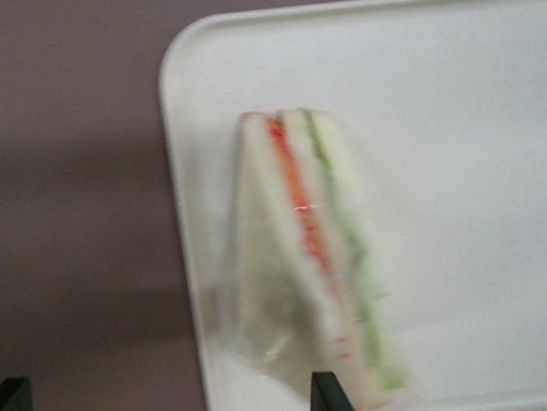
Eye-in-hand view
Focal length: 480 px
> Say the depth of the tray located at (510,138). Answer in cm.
Around 28.2 cm.
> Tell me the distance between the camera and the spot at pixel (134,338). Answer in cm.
Around 29.2 cm.
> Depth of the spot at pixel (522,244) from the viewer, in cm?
Around 29.9 cm.
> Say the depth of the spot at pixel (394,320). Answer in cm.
Around 30.3 cm.
